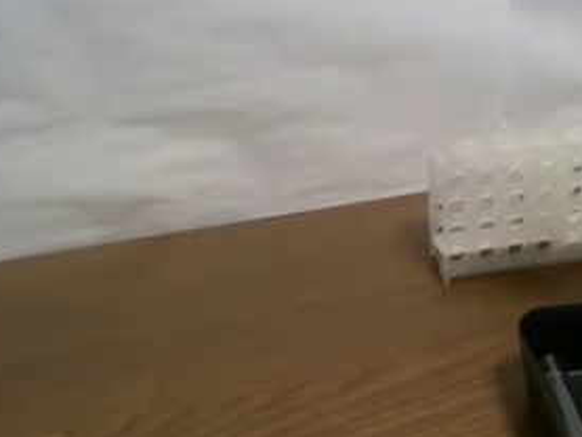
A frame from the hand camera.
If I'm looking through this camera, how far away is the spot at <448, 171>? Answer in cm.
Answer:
Its depth is about 47cm.
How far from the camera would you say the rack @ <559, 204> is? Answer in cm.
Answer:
Somewhere near 48cm.
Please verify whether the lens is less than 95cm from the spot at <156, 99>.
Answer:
yes
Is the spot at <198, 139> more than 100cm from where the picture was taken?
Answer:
no
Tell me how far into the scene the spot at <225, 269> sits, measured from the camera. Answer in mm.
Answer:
I'd say 562mm.
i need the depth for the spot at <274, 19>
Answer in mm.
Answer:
Looks like 579mm.
